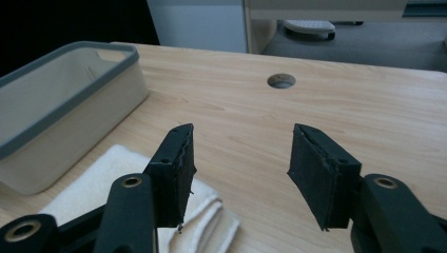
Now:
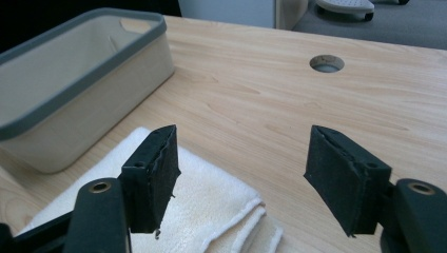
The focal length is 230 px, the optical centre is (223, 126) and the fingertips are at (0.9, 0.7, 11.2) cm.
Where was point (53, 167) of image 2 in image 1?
[34, 188]
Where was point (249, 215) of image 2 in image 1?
[207, 209]
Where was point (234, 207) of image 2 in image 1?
[195, 202]
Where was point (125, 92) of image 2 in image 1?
[103, 115]
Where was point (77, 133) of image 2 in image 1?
[58, 155]
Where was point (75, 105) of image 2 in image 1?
[56, 129]
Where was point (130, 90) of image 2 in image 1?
[107, 113]
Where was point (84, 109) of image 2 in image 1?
[65, 132]
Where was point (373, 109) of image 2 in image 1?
[318, 117]
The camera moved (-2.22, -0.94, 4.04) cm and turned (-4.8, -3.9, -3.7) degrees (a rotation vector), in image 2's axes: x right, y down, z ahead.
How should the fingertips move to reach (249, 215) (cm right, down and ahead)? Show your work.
Same point in image 1: (207, 209)
Lens distortion: small
Without the rotation = (207, 209) rotated by (4.8, 3.9, 3.7) degrees = (218, 187)
Shift in x = 218 - 249 = -31 px
Pixels from centre = 218 - 223 = -5 px
Depth = (focal length * move right - pixels from centre * move ahead) / shift = (230 * (-2.22) - (-5) * 4.04) / (-31) = (-510.6 - (-20.2)) / (-31) = -490.4 / (-31) = 15.8 cm
Right of the camera = (x - centre x) * depth / focal length = (249 - 223) * 15.8 / 230 = 1.8 cm
Down from the camera = (y - centre y) * depth / focal length = (215 - 126) * 15.8 / 230 = 6.1 cm
From the fingertips = (right, down, depth) - fingertips = (1.8, 6.1, 15.8) - (0.9, 0.7, 11.2) = (0.9, 5.4, 4.6) cm
Is that point where the fingertips would close? no
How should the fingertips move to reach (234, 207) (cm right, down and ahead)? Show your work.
Same point in image 1: (195, 202)
Lens distortion: small
Without the rotation = (195, 202) rotated by (4.8, 3.9, 3.7) degrees = (207, 179)
Shift in y = 179 - 207 = -28 px
Pixels from centre = 179 - 126 = 53 px
Depth = (focal length * move down - pixels from centre * move ahead) / shift = (230 * (-0.94) - 53 * 4.04) / (-28) = (-216.2 - 214.12) / (-28) = -430.32 / (-28) = 15.4 cm
Right of the camera = (x - centre x) * depth / focal length = (234 - 223) * 15.4 / 230 = 0.7 cm
Down from the camera = (y - centre y) * depth / focal length = (207 - 126) * 15.4 / 230 = 5.4 cm
From the fingertips = (right, down, depth) - fingertips = (0.7, 5.4, 15.4) - (0.9, 0.7, 11.2) = (-0.2, 4.7, 4.2) cm
Is that point where the fingertips would close? no
